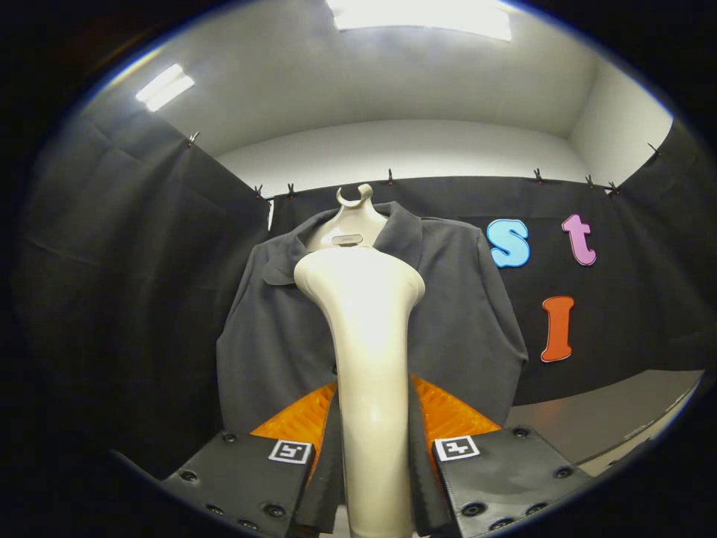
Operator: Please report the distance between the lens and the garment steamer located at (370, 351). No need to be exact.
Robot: roughly 12 cm
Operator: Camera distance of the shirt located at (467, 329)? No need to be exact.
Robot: roughly 27 cm
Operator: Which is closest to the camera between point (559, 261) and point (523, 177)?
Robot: point (559, 261)
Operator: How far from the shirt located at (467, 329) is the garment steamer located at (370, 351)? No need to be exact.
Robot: roughly 21 cm
